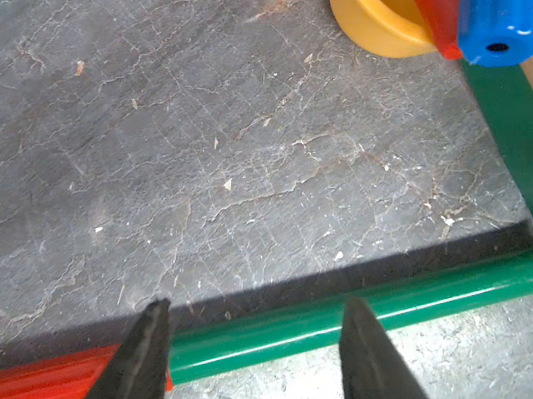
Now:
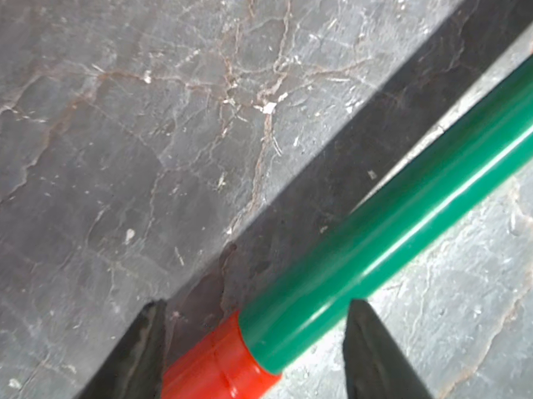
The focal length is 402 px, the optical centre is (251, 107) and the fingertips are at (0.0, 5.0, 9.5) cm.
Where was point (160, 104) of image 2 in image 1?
[388, 186]
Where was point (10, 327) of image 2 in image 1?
[242, 276]
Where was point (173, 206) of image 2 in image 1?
[372, 251]
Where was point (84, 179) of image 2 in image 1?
[327, 207]
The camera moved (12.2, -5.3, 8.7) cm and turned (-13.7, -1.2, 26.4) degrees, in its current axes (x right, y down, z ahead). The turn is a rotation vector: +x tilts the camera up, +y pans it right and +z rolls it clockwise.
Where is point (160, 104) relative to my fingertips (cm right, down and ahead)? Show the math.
Same point in image 1: (388, 186)
Lens distortion: small
Without the rotation = (388, 186) rotated by (13.7, 1.2, -26.4) degrees = (396, 21)
Shift in x = 396 - 160 = 236 px
Pixels from centre = 396 - 251 = 145 px
Depth = (focal length * move right - pixels from centre * move ahead) / shift = (402 * 12.2 - 145 * 8.7) / 236 = (4904.4 - 1261.5) / 236 = 3642.9 / 236 = 15.4 cm
Right of the camera = (x - centre x) * depth / focal length = (160 - 251) * 15.4 / 402 = -3.5 cm
Down from the camera = (y - centre y) * depth / focal length = (104 - 107) * 15.4 / 402 = -0.1 cm
From the fingertips = (right, down, depth) - fingertips = (-3.5, -0.1, 15.4) - (0.0, 5.0, 9.5) = (-3.5, -5.1, 5.9) cm
Between the fingers? no
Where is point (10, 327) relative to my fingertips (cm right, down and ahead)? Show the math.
Same point in image 1: (242, 276)
Lens distortion: small
Without the rotation = (242, 276) rotated by (13.7, 1.2, -26.4) degrees = (301, 160)
Shift in x = 301 - 10 = 291 px
Pixels from centre = 301 - 251 = 50 px
Depth = (focal length * move right - pixels from centre * move ahead) / shift = (402 * 12.2 - 50 * 8.7) / 291 = (4904.4 - 435) / 291 = 4469.4 / 291 = 15.4 cm
Right of the camera ≈ -9.3 cm
Down from the camera ≈ 8.0 cm
From the fingertips = (right, down, depth) - fingertips = (-9.3, 8.0, 15.4) - (0.0, 5.0, 9.5) = (-9.3, 3.0, 5.9) cm
Between the fingers? no
